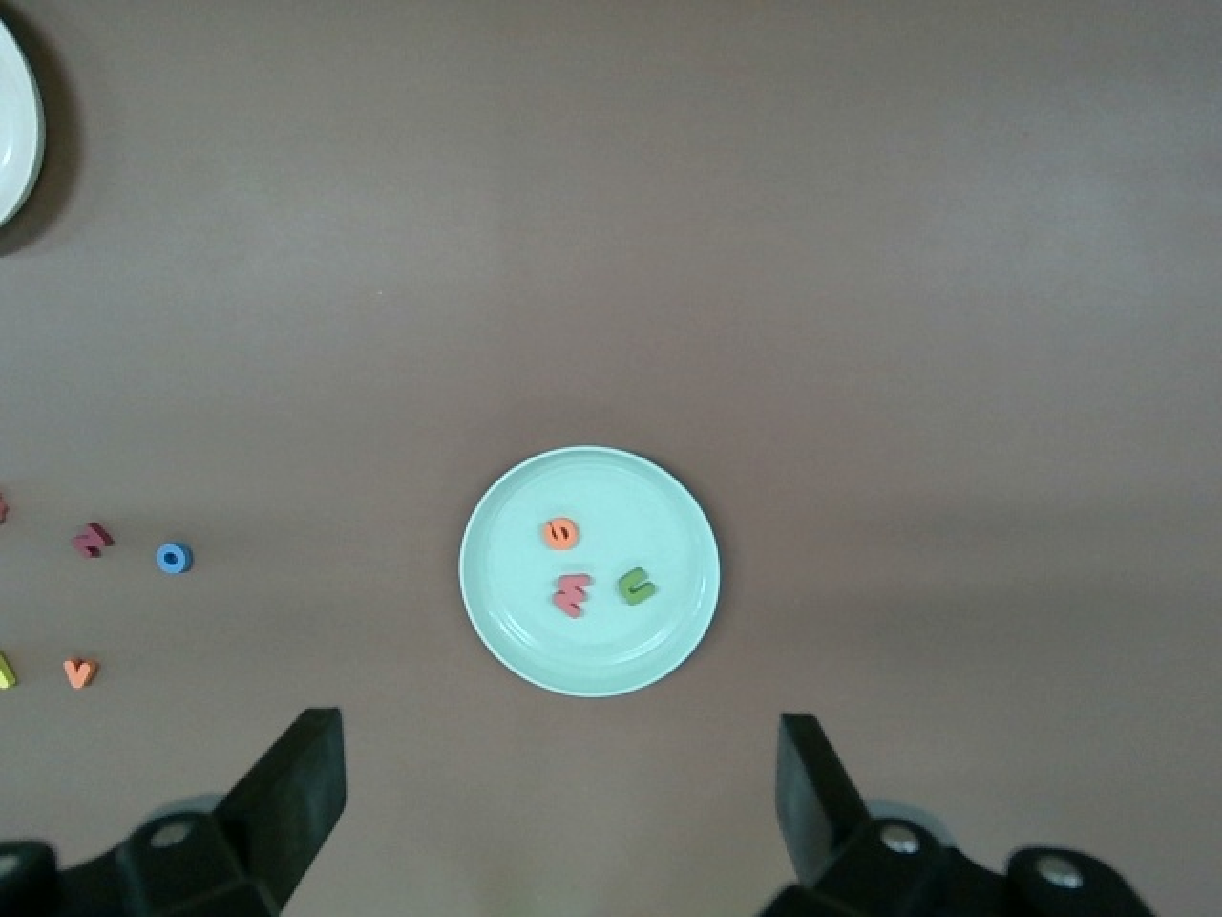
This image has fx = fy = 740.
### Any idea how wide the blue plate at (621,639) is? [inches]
7.7 in

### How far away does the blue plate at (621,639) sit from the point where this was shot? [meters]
0.589 m

